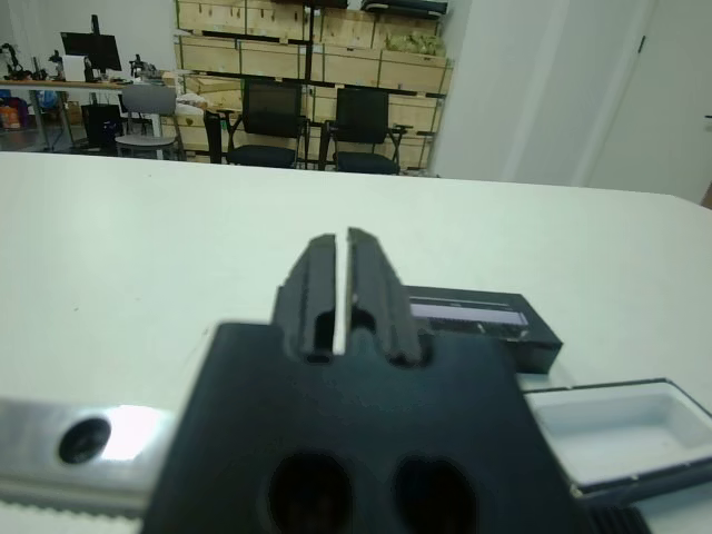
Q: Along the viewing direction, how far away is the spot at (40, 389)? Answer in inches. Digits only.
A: 6.4
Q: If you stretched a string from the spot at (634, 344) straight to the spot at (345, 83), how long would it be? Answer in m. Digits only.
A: 2.832
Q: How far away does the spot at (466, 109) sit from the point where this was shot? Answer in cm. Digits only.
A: 260.0
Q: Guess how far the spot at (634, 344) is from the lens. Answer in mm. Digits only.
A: 235
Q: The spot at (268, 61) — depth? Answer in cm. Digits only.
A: 263.1
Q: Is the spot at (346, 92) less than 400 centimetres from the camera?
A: Yes.
